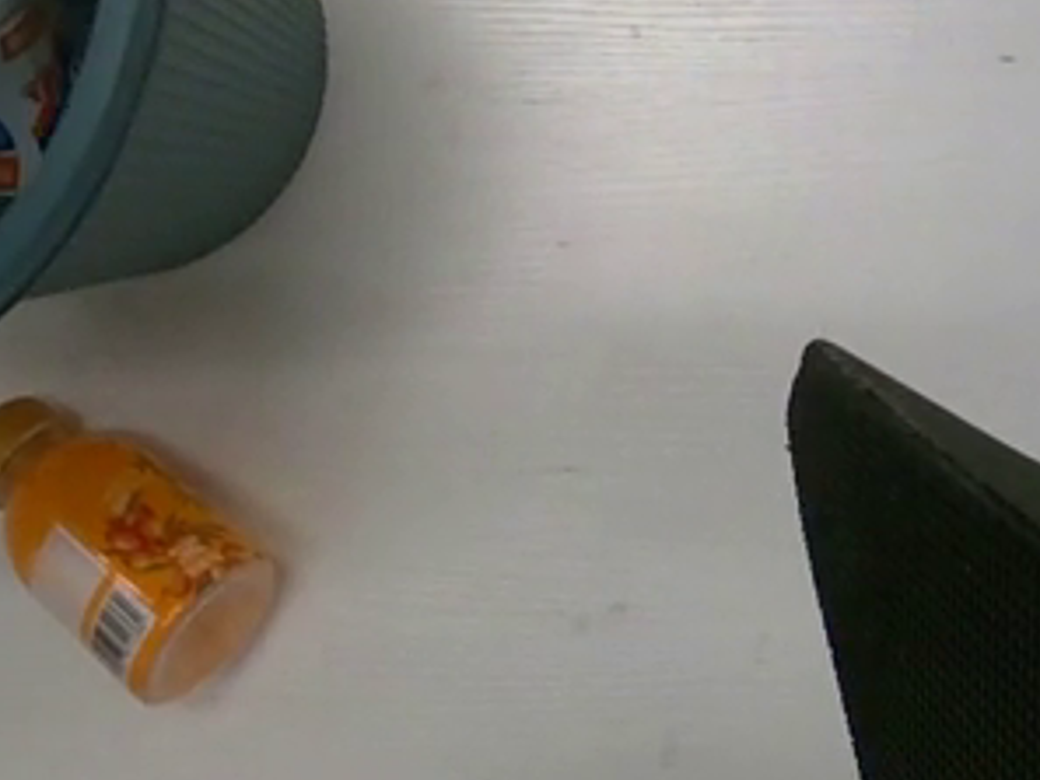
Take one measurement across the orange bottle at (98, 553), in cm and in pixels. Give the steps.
Physical size: about 6.5 cm
Edge pixels: (47, 605), (183, 469)
Apparent size = sqrt((183 - 47)^2 + (605 - 469)^2) = 192 px
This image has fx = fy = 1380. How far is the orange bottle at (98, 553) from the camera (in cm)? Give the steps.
Depth = focal length * physical size / apparent size = 1380 * 6.5 / 192 = 46.7 cm
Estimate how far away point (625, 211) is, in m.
0.49
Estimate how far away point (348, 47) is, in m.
0.52
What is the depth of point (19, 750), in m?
0.53
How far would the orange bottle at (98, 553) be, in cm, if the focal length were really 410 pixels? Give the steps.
Depth = focal length * physical size / apparent size = 410 * 6.5 / 192 = 13.9 cm
